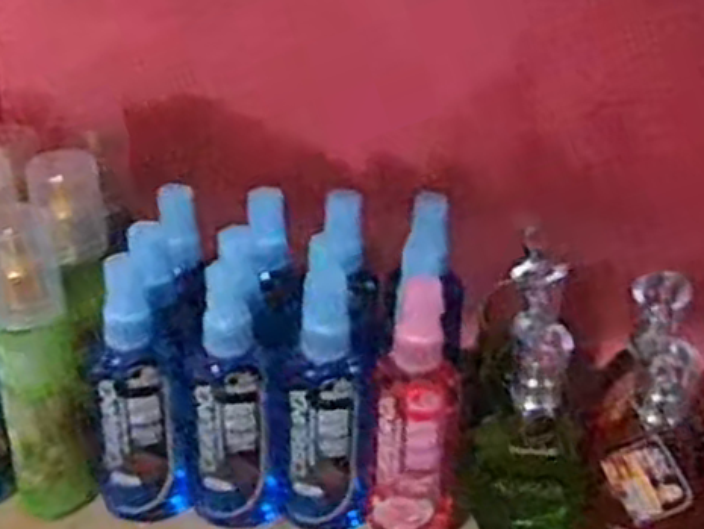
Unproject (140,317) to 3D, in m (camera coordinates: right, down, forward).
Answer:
(-0.100, 0.024, 0.495)

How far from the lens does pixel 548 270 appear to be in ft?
1.727

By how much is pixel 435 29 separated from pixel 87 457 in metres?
0.303

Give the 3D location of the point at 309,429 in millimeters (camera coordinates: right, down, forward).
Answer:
(-20, 79, 506)

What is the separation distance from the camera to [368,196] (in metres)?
0.643

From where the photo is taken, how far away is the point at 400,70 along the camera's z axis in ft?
2.009

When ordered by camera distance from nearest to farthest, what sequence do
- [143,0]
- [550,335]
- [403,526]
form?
1. [550,335]
2. [403,526]
3. [143,0]

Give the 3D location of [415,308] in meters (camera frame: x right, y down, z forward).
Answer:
(0.030, 0.020, 0.482)

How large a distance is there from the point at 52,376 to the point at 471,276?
0.840 ft

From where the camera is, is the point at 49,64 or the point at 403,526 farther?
the point at 49,64

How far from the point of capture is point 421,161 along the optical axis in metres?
0.631

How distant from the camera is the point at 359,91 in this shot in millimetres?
622

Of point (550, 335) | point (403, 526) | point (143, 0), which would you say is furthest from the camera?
point (143, 0)

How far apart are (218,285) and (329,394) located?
7.3 cm

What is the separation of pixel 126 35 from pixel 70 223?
0.510 ft

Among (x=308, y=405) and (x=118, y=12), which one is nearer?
(x=308, y=405)

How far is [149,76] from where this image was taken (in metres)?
0.637

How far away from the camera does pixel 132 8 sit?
62.2 cm

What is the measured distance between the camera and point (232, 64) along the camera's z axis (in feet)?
2.066

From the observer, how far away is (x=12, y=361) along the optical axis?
496 mm

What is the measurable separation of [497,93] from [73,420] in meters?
0.297

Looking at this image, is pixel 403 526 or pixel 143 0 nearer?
pixel 403 526

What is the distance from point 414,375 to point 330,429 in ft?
0.176
